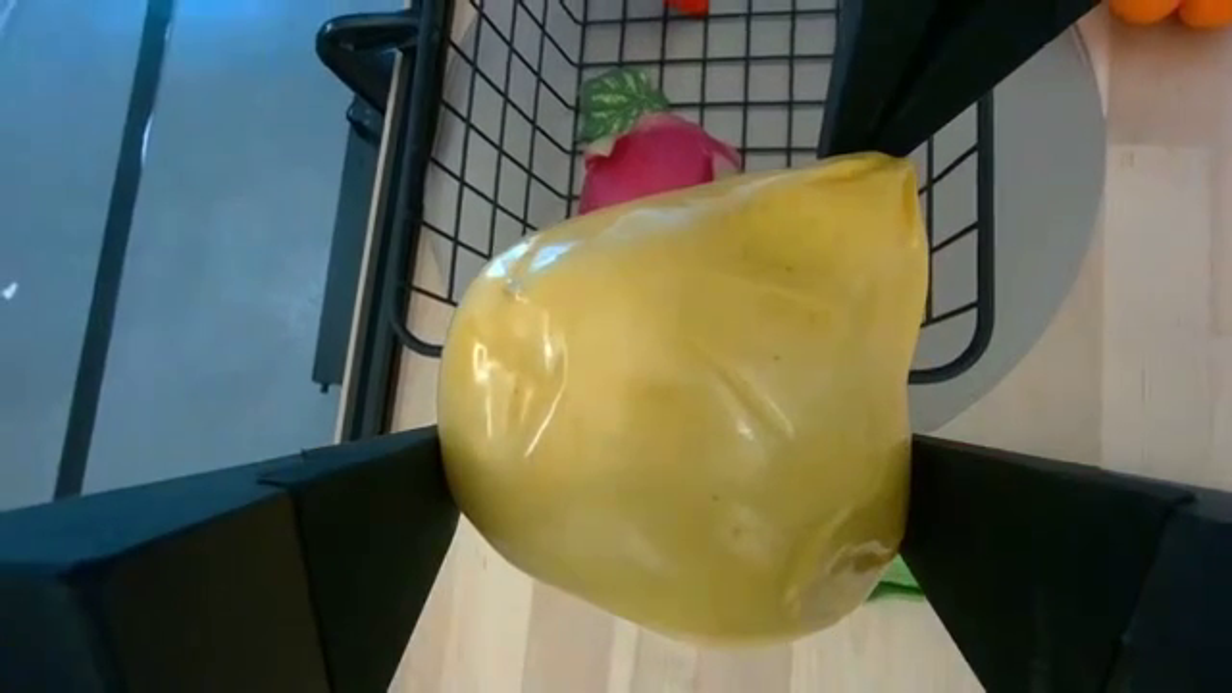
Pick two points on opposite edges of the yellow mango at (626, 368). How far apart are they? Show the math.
Real size ≈ 6.9 cm
Edge pixels: (447, 338), (906, 415)
Size in pixels = sqrt((906 - 447)^2 + (415 - 338)^2) = 465 px
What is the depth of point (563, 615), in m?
0.343
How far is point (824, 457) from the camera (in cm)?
8.3
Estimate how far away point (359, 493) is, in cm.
7.1
